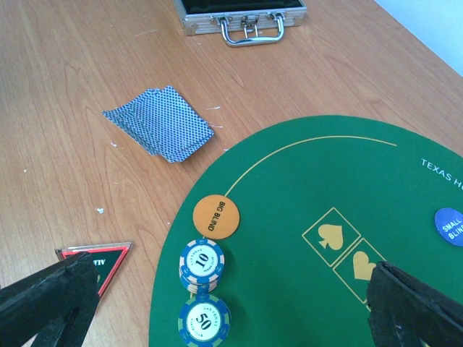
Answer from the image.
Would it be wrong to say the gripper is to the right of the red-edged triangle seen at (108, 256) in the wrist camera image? no
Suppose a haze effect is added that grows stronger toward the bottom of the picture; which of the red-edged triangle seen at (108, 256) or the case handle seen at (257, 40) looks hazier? the red-edged triangle
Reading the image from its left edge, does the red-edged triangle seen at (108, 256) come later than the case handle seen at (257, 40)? no
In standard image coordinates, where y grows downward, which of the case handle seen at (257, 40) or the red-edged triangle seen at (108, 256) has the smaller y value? the case handle
